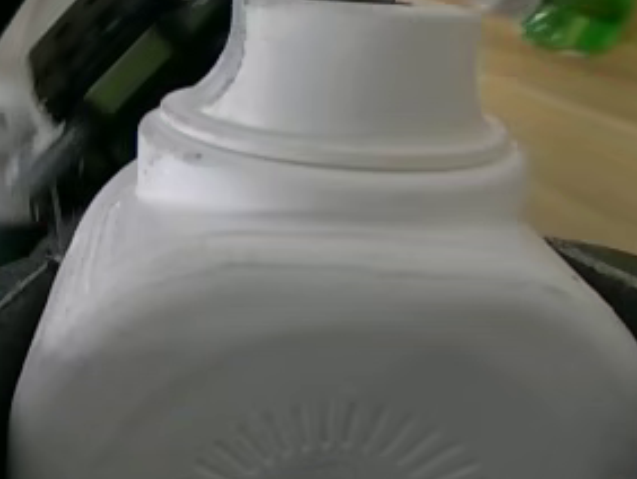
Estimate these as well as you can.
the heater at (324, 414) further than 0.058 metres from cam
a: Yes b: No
a
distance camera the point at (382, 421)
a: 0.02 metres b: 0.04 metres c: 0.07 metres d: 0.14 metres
c
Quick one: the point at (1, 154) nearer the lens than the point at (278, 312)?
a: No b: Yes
a
